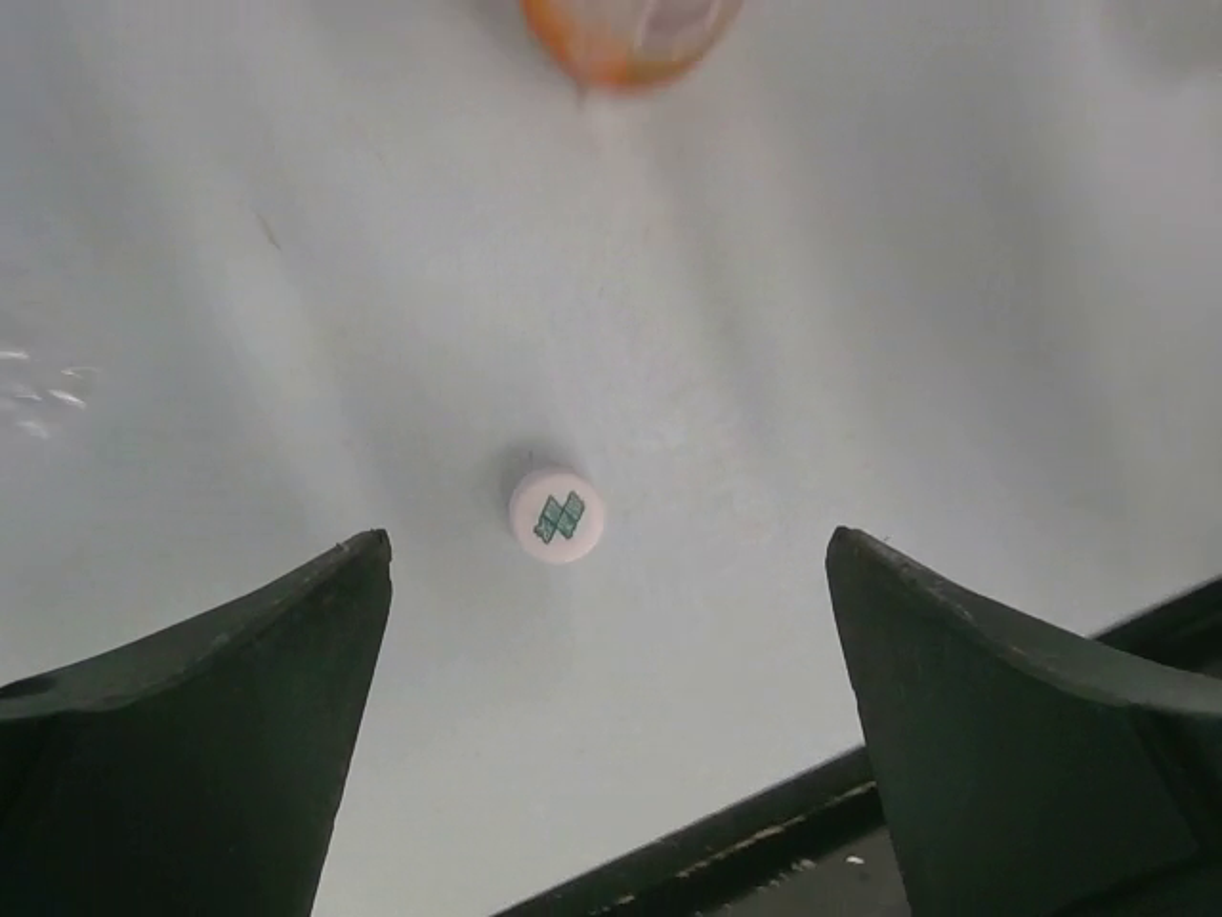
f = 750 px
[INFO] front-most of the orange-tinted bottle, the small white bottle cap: The orange-tinted bottle.
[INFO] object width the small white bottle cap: 30 millimeters.
